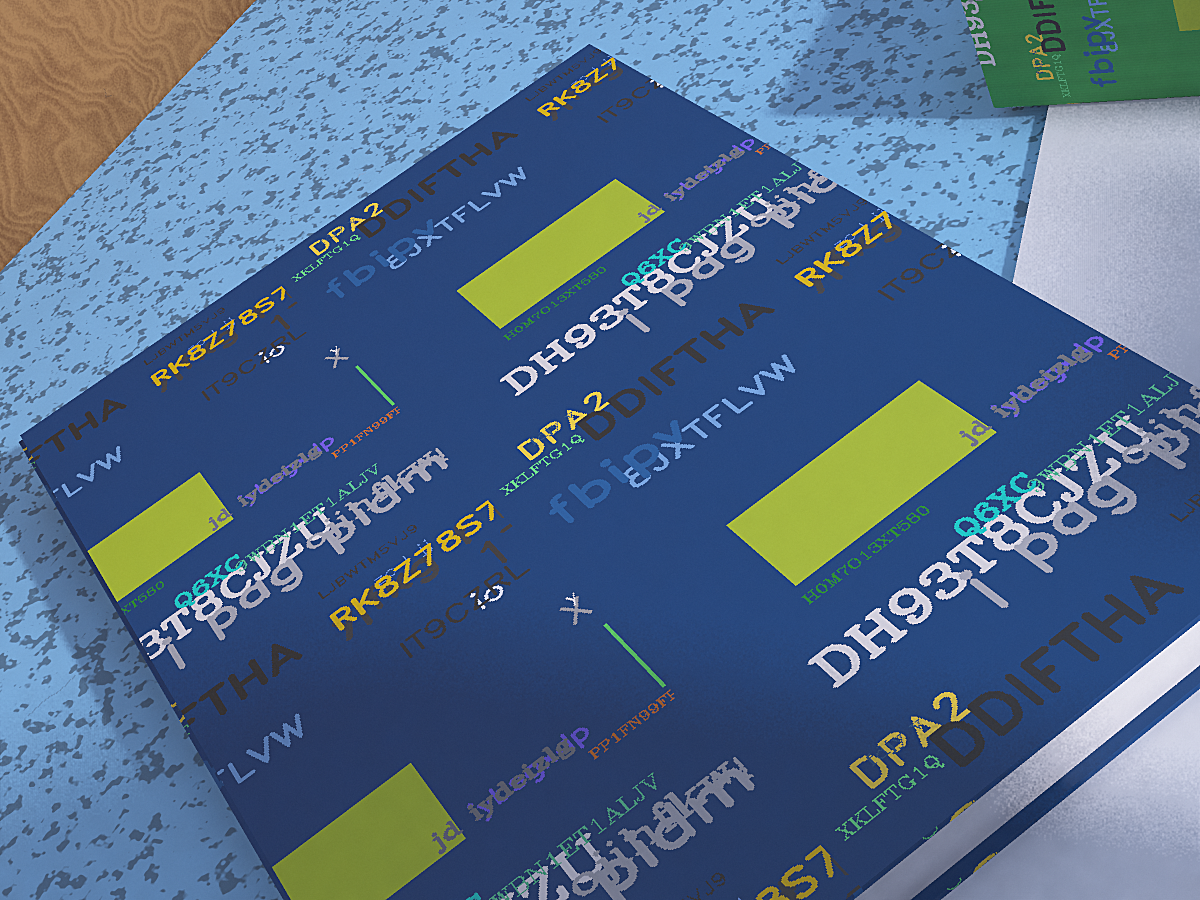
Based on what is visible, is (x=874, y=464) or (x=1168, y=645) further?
(x=874, y=464)

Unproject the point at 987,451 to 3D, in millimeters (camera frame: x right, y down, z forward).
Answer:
(53, 0, 265)

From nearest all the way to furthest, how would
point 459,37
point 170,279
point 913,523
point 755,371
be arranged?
point 913,523 < point 755,371 < point 170,279 < point 459,37

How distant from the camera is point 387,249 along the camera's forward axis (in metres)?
0.364

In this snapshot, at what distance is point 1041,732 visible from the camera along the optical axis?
9.00 inches

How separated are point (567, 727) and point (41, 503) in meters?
0.157

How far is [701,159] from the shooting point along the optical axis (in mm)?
344

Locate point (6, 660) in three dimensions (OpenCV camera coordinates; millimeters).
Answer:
(-106, 37, 342)

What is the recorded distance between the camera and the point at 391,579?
29.5 centimetres

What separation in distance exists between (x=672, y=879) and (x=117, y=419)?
0.553 ft

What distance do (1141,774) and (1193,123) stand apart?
0.130 m

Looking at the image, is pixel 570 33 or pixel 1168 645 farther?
pixel 570 33

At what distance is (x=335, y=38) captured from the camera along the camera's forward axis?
471 millimetres

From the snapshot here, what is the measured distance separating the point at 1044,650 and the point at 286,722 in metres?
0.111

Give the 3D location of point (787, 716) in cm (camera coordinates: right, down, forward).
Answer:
(2.4, 3.4, 24.5)

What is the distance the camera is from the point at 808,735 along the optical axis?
0.793ft

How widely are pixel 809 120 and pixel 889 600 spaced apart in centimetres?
14.0

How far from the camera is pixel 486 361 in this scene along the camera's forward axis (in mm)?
326

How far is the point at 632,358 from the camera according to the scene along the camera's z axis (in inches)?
12.24

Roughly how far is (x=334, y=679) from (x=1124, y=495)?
0.380 ft

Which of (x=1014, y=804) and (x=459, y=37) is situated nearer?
(x=1014, y=804)

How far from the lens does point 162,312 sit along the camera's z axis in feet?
1.339

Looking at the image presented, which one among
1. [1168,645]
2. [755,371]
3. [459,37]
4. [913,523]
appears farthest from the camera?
[459,37]
